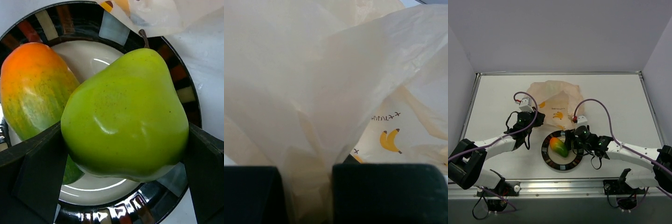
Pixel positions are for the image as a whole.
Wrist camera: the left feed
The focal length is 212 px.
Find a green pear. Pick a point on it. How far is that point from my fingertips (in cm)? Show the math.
Where the fingertips would meet: pixel (125, 125), depth ≈ 14.9 cm
Green pear: pixel (125, 120), depth ≈ 9.9 cm
Ahead = object depth − fingertip depth = 9.9 − 14.9 = -5.0 cm
Right of the fingertips ≈ 0.0 cm
Down from the fingertips ≈ -0.9 cm
Total distance = √(ahead² + right² + down²) = √((-5.0)² + 0.0² + (-0.9)²) = 5.1 cm
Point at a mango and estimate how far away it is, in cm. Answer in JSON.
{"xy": [31, 91], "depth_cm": 14.9}
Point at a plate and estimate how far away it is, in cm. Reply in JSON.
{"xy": [67, 17], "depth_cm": 18.4}
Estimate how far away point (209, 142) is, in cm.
9.9
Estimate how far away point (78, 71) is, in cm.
19.5
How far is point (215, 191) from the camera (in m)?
0.085
